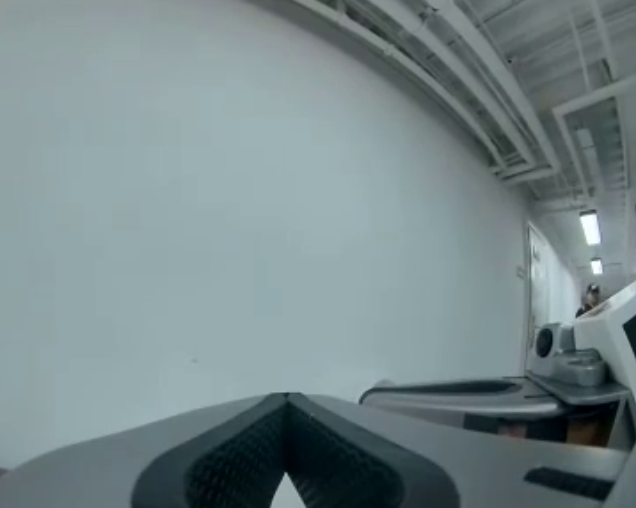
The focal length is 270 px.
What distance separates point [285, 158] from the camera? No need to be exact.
It's about 950 mm away.
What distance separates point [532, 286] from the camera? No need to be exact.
Maybe 2473 mm.
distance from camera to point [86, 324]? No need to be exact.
Maybe 527 mm.
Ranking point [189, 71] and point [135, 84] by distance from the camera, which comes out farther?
Point [189, 71], by depth.
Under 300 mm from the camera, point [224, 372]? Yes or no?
No
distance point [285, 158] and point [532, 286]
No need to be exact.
Just about 2904 mm.
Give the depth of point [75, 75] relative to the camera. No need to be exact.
Roughly 553 mm.
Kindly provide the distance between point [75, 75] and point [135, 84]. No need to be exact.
Around 207 mm, point to point.
